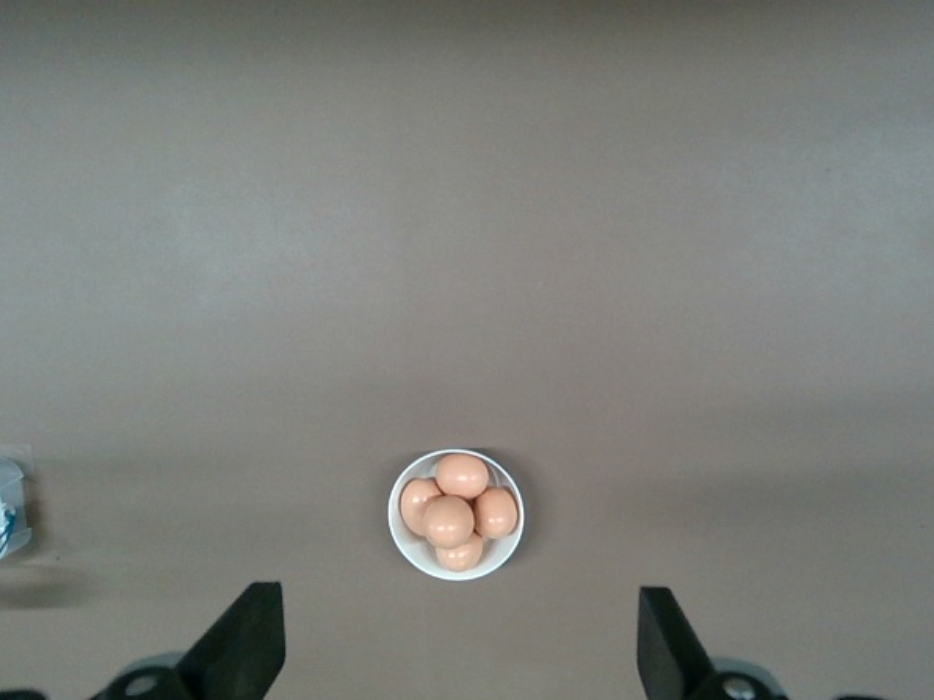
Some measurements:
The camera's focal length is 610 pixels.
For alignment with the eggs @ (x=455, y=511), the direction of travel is left.
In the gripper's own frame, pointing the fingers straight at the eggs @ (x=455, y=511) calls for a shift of 2.7 cm to the left and 8.8 cm down.
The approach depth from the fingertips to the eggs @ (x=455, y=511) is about 32.9 cm.
